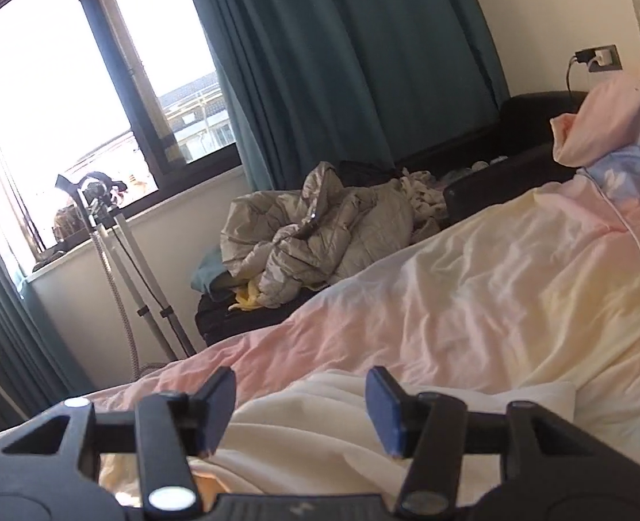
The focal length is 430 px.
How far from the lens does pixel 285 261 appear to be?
4.243 feet

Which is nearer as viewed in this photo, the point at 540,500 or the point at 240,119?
the point at 540,500

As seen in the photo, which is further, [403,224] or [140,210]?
[140,210]

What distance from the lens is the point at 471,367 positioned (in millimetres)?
497

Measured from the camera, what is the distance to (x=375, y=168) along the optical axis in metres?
1.67

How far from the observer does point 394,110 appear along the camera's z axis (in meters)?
1.69

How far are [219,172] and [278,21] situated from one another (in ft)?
2.25

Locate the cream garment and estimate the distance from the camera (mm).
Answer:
[326,422], 378 mm

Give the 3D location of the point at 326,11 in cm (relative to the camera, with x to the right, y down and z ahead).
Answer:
(3.6, -99.2, 151.1)

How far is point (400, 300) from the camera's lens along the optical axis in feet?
2.19

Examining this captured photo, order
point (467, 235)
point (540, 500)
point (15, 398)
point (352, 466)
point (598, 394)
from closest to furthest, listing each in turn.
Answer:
point (540, 500) → point (352, 466) → point (598, 394) → point (467, 235) → point (15, 398)

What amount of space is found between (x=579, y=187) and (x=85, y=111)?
1.96 metres

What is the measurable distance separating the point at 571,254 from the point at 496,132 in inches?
53.24

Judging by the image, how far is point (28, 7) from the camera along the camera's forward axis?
149.0 centimetres

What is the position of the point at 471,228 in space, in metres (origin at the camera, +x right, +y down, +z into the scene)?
(0.283, -0.060, 0.766)

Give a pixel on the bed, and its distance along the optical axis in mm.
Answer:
[509, 318], 531 mm

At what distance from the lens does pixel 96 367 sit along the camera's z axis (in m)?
1.83

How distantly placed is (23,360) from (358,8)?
7.267 ft

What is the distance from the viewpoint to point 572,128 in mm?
789
